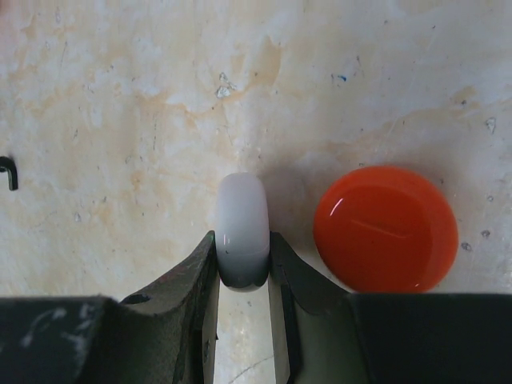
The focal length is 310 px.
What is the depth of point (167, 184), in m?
0.185
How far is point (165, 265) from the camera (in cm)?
19.9
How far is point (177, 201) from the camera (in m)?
0.184
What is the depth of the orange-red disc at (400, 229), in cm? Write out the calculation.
Real size ≈ 4.7 cm
Opposite edges: (314, 229), (457, 229)
Size in pixels = 457 − 314 = 143 px
Depth = focal length × real size / size in pixels = 310 × 4.7 / 143 = 10.2 cm
